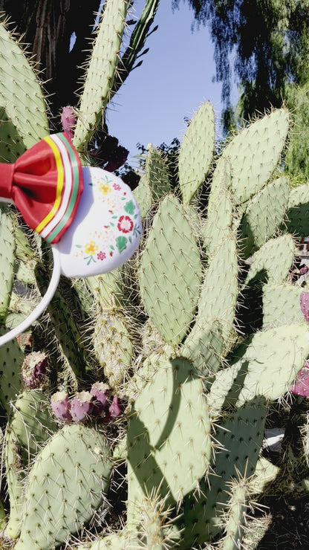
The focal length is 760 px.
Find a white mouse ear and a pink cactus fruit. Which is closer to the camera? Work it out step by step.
White mouse ear: pixel (100, 227), depth ≈ 73.5 cm
Pink cactus fruit: pixel (34, 369), depth ≈ 113.2 cm
Comparison: 73.5 < 113.2
Closer: white mouse ear
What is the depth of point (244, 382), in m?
1.225
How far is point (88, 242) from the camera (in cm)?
73.1
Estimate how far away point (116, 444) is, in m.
1.187
